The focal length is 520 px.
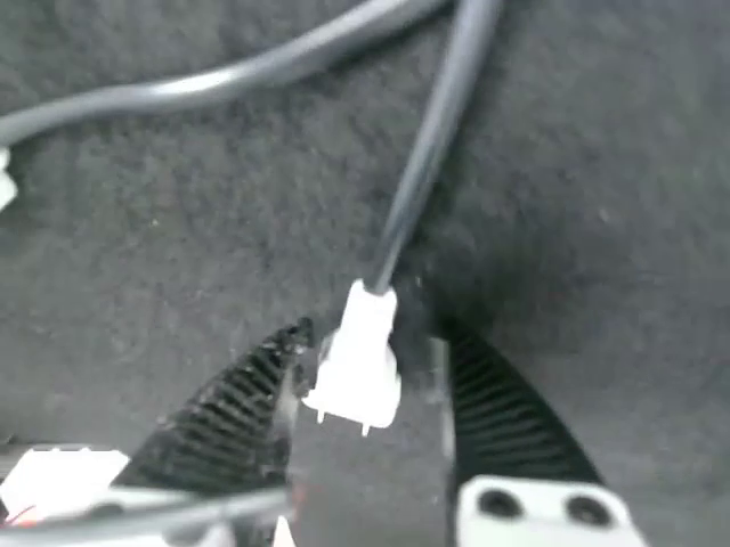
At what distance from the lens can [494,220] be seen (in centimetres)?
10.6

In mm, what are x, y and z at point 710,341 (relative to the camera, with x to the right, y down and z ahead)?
(77, 17, 113)

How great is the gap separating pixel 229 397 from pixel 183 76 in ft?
0.205

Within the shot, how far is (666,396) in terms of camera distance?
12.7 cm

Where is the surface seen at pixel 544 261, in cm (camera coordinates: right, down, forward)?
(3.9, -0.1, 11.0)

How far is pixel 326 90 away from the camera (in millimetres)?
96

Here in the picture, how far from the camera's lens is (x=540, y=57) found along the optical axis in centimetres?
8.6

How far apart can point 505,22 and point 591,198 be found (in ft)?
0.120

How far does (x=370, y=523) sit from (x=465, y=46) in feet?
0.563

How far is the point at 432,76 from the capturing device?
9.1cm

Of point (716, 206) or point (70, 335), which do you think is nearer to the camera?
point (716, 206)

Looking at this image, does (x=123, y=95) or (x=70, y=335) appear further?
(x=70, y=335)

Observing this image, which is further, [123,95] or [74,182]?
[74,182]

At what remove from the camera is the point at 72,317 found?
15.1 cm

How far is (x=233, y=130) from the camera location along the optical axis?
10.5cm

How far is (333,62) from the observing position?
0.093 meters

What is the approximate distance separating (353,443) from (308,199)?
90 mm
